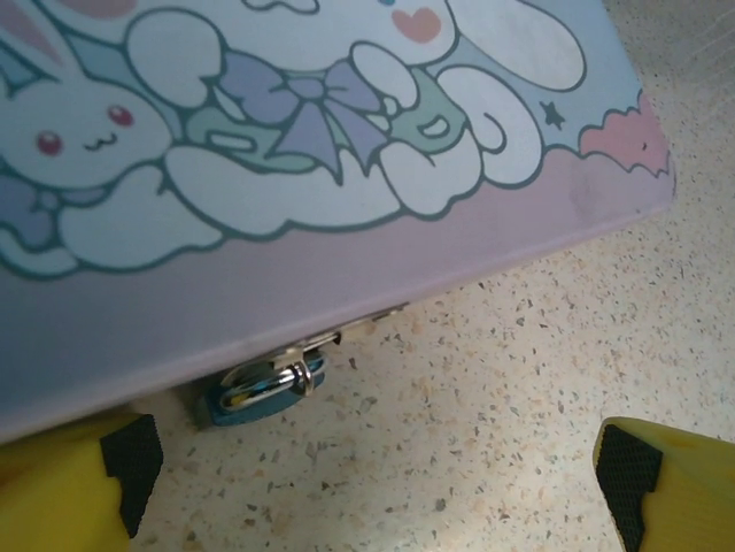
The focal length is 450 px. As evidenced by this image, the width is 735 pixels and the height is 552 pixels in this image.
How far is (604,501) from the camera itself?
0.159 m

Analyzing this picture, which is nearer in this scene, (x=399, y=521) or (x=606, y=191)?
(x=606, y=191)

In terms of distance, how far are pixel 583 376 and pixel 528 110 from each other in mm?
132

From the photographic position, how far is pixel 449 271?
57mm

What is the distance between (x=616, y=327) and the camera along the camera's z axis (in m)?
0.192

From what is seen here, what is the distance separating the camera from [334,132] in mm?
54

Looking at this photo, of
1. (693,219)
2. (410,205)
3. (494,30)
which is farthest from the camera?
(693,219)

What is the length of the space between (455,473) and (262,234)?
11.5cm

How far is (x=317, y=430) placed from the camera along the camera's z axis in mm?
118

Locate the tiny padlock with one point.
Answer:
(265, 385)

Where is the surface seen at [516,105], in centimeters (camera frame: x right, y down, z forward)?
(2.5, -2.8, 7.4)

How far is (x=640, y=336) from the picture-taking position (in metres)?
0.198

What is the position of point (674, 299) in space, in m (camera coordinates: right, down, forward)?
(0.154, 0.012, 0.221)

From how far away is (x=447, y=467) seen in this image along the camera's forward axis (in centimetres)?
13.3

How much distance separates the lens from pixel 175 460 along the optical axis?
0.330 feet

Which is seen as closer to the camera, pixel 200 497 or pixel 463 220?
pixel 463 220

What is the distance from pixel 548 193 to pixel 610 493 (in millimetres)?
62

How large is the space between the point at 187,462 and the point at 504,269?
8.4 centimetres
